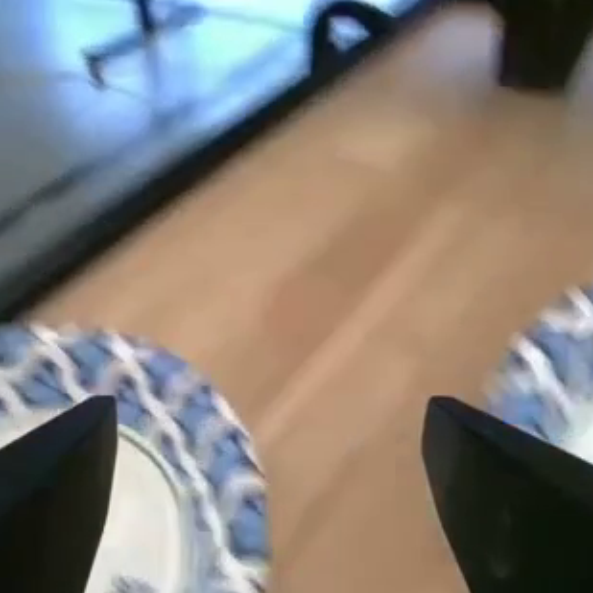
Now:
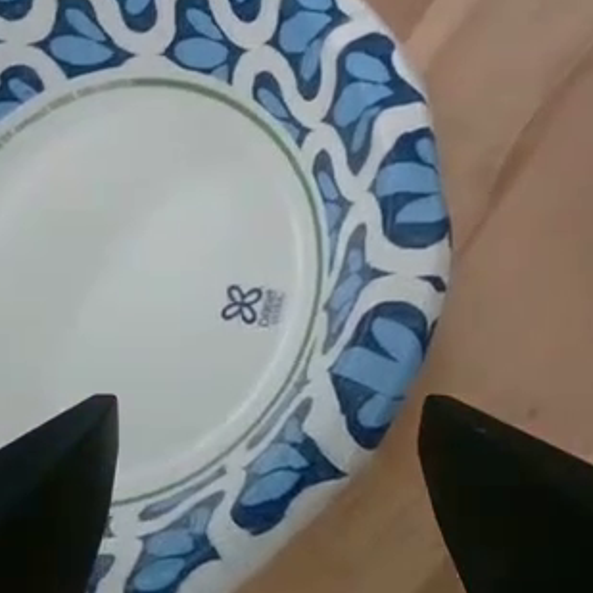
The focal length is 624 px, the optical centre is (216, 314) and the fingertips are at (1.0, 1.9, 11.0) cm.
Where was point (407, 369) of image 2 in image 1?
out of view
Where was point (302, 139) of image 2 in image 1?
[187, 482]
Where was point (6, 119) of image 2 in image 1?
out of view
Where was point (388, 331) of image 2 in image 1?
out of view
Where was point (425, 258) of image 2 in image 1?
[253, 568]
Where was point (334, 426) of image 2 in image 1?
out of view
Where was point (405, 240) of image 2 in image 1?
[243, 558]
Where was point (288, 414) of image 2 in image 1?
out of view
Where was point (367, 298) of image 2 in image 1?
[216, 592]
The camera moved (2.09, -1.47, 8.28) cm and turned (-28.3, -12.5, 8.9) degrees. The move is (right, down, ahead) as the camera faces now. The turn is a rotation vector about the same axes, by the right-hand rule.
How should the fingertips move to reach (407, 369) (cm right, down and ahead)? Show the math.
In image 1: out of view, so can't triangulate
Estimated depth: about 11.2 cm
Right of the camera = (x - centre x) * depth / focal length = (407 - 216) * 11.2 / 624 = 3.4 cm
Down from the camera = (y - centre y) * depth / focal length = (369 - 314) * 11.2 / 624 = 1.0 cm
From the fingertips = (right, down, depth) - fingertips = (3.4, 1.0, 11.2) - (1.0, 1.9, 11.0) = (2.4, -0.9, 0.2) cm
Between the fingers? maybe
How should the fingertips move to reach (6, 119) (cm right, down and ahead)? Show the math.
In image 1: out of view, so can't triangulate
Estimated depth: about 19.7 cm
Right of the camera = (x - centre x) * depth / focal length = (6 - 216) * 19.7 / 624 = -6.6 cm
Down from the camera = (y - centre y) * depth / focal length = (119 - 314) * 19.7 / 624 = -6.2 cm
From the fingertips = (right, down, depth) - fingertips = (-6.6, -6.2, 19.7) - (1.0, 1.9, 11.0) = (-7.6, -8.1, 8.7) cm
Between the fingers? no
